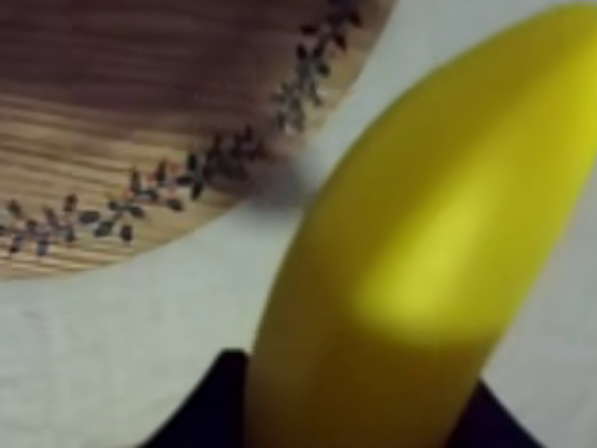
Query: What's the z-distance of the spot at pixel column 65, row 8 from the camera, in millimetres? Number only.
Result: 255
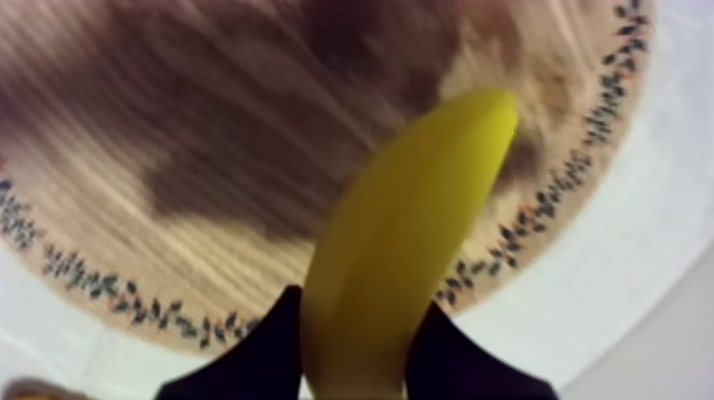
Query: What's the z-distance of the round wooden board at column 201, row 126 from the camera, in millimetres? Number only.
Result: 139
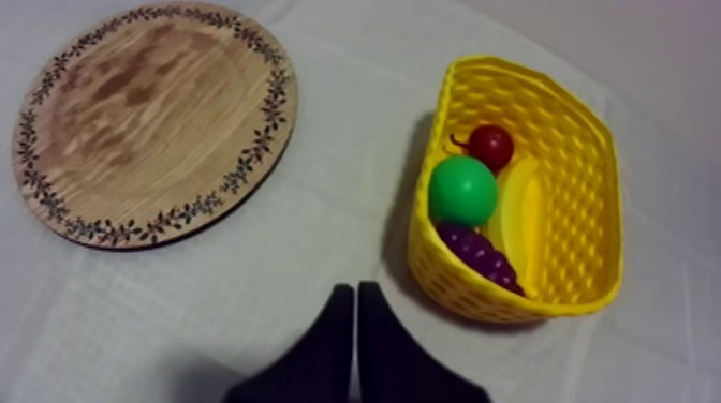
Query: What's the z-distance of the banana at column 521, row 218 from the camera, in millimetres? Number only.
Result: 394
